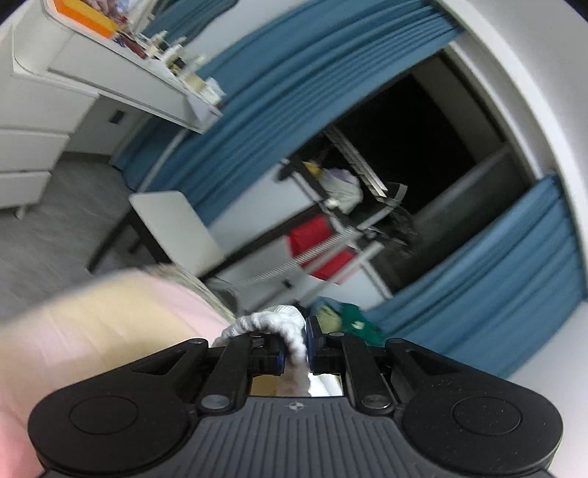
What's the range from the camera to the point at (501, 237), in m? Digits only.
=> 1.428
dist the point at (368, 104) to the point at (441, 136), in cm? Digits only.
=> 58.7
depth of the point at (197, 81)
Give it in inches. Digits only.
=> 48.1
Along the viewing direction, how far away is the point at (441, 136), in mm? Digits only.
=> 1667
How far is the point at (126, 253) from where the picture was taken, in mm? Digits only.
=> 1238
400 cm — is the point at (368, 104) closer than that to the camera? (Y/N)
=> Y
